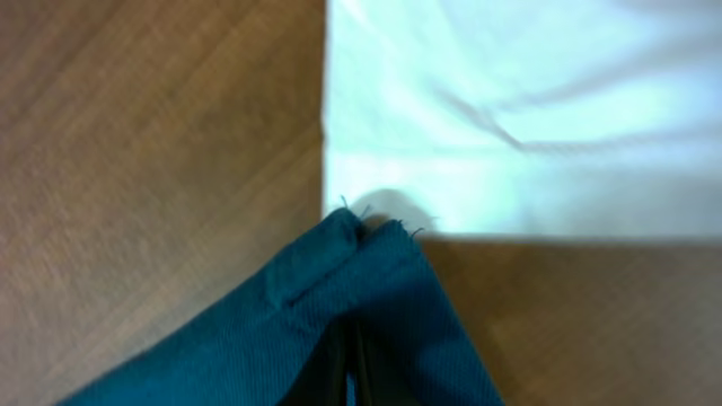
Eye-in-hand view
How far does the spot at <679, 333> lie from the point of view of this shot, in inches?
In this image, the depth of the spot at <679, 333> is roughly 3.1 in.
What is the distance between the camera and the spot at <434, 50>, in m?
Along the camera's viewing axis, the spot at <434, 50> is 0.099 m out.
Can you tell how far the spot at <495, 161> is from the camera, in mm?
The spot at <495, 161> is at a depth of 93 mm.
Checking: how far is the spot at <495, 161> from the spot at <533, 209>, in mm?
The real-world distance between the spot at <495, 161> and the spot at <533, 209> is approximately 15 mm.
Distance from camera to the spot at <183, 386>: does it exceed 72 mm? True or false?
True
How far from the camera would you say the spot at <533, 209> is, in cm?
In this image, the depth of the spot at <533, 209> is roughly 8.9 cm.
